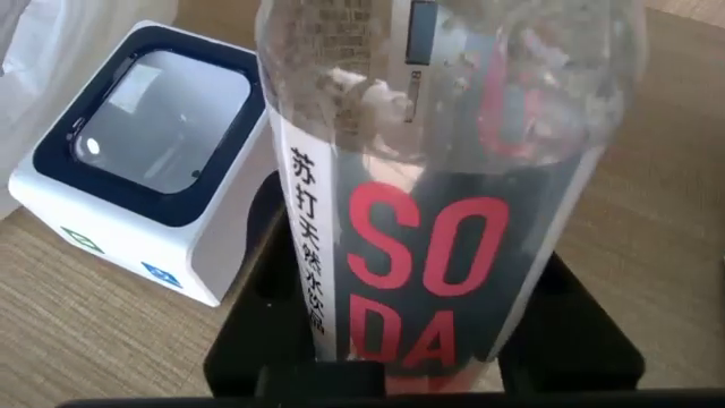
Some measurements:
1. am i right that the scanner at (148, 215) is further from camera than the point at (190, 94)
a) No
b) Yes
a) No
